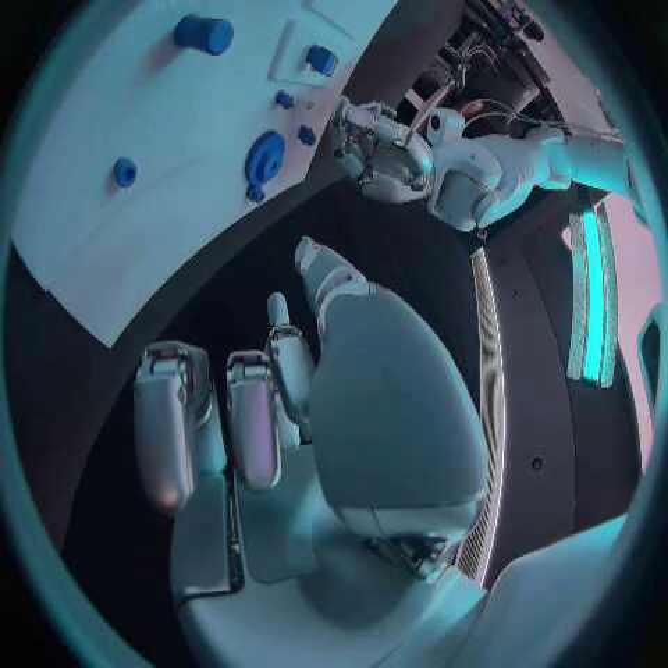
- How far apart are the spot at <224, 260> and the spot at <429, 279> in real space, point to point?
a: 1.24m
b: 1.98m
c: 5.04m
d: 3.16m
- a
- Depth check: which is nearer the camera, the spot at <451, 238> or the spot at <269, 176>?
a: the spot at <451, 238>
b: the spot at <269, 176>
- b
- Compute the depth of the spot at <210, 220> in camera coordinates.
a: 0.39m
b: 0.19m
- b
